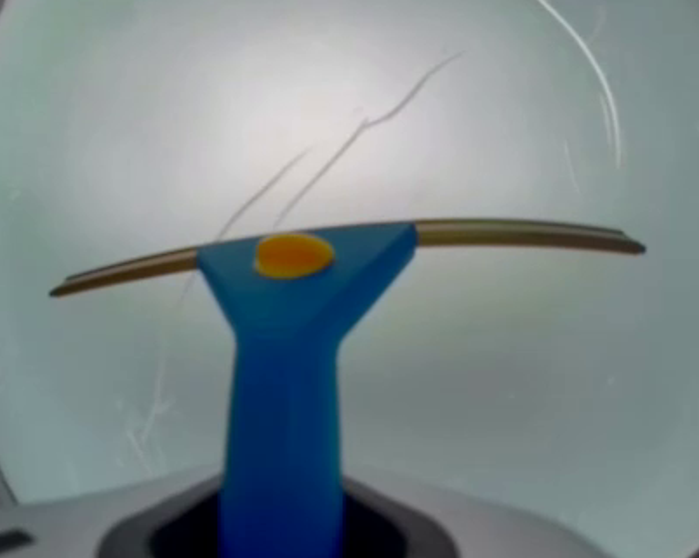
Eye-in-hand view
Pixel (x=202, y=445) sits 12.2 centimeters from the camera.
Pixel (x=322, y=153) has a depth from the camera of 12.5 centimeters.
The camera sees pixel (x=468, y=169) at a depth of 12.6 centimeters.
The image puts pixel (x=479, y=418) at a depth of 12.6 centimeters.
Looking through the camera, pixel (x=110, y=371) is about 12.1 centimeters away.
